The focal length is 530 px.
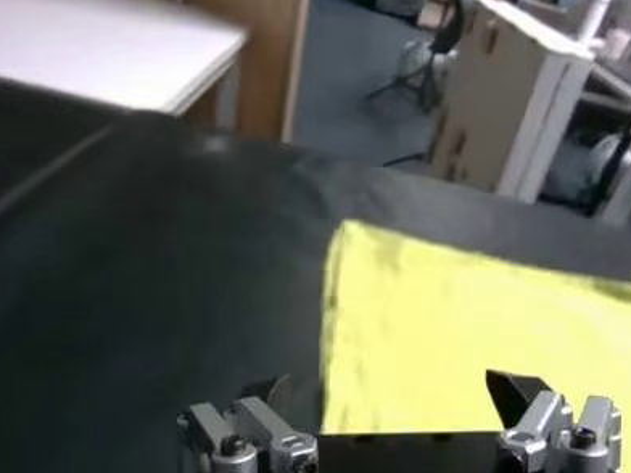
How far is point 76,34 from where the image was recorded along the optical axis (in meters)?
0.884

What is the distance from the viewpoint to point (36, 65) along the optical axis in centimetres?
74.4

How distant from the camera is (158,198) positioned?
0.523 metres

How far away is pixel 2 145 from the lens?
0.534 metres

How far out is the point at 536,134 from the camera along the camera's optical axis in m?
1.212

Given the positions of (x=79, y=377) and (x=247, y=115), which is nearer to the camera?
(x=79, y=377)

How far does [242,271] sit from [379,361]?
14.7 cm

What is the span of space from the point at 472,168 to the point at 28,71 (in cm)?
108.1

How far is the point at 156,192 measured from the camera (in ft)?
1.749

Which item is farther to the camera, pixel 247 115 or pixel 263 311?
pixel 247 115

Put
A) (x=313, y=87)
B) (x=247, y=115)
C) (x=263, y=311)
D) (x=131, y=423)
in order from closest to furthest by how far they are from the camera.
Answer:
(x=131, y=423)
(x=263, y=311)
(x=247, y=115)
(x=313, y=87)

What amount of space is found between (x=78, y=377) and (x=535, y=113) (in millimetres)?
1140

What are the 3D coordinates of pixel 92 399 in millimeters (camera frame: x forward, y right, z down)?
(324, -131, 97)

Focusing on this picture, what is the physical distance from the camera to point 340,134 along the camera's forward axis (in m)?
3.006

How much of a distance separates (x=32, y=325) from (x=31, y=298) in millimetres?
26

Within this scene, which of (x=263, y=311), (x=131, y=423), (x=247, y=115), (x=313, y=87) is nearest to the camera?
(x=131, y=423)

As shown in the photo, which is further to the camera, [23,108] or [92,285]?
[23,108]

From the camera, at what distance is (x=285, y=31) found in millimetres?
1031

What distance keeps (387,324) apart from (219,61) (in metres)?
0.731

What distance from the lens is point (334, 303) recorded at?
42.7 cm

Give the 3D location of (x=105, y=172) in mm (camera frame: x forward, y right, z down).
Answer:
(539, -201, -61)

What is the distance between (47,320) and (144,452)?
0.123m

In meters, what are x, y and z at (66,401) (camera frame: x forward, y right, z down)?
(0.319, -0.144, 0.096)
